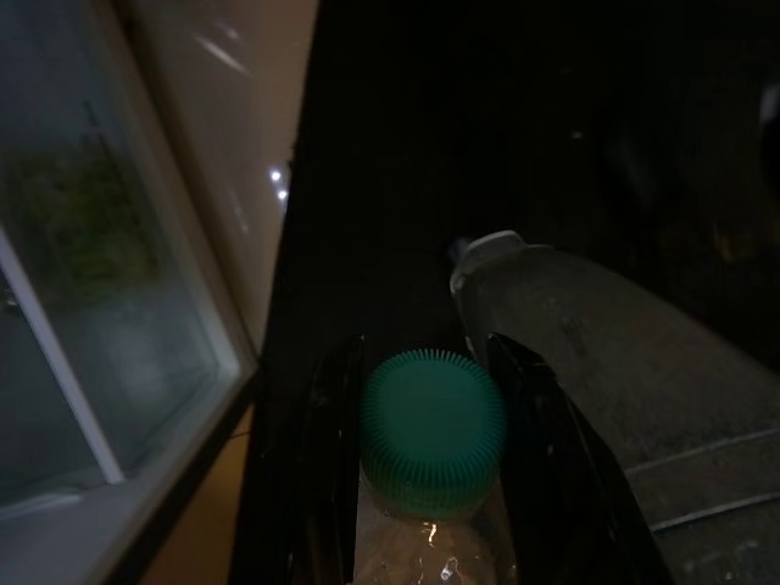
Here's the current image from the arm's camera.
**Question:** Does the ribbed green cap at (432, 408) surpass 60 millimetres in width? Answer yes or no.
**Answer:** no

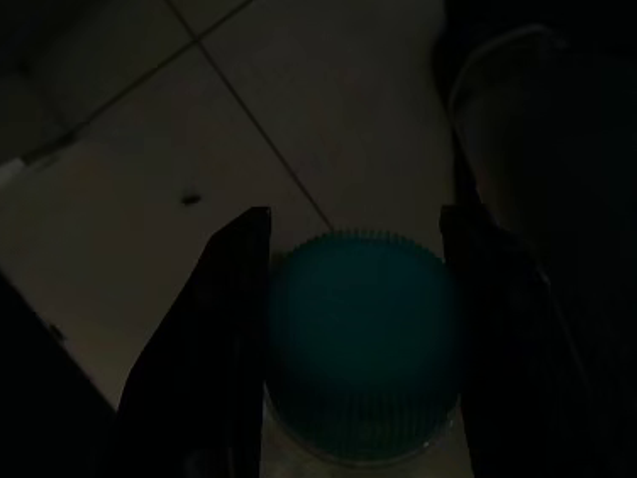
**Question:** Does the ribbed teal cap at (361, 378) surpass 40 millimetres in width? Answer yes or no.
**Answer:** no

